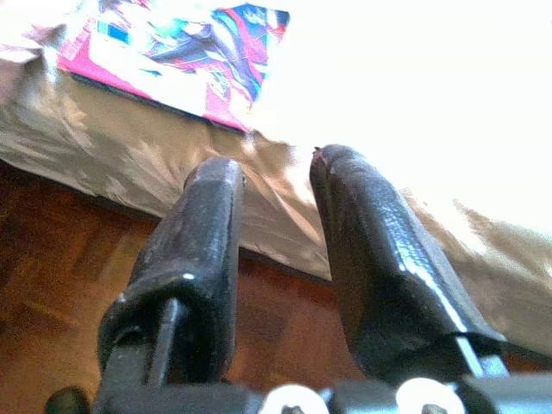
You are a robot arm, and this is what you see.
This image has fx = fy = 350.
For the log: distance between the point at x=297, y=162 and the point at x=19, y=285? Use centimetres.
84 cm.
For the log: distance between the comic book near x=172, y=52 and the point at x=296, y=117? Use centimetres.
14 cm.
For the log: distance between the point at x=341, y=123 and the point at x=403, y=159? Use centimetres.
7 cm.
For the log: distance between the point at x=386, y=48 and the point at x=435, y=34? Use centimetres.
6 cm.
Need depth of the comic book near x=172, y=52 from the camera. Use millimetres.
360 mm.
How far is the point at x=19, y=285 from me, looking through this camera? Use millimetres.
841 mm.
